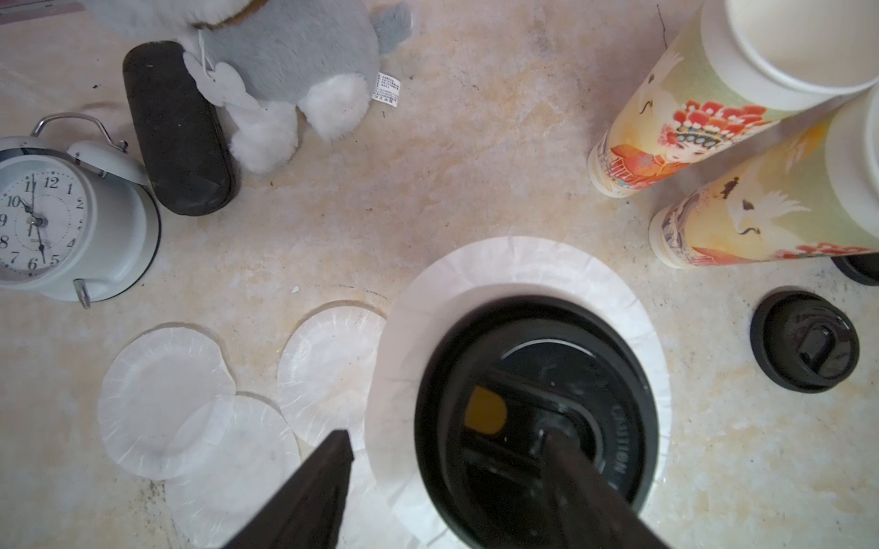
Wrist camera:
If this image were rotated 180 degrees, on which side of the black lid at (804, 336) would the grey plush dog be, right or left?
Right

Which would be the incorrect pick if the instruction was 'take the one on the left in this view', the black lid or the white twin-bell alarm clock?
The black lid

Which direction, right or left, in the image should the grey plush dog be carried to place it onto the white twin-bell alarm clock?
Left

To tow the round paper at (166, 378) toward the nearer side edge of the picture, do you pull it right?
No

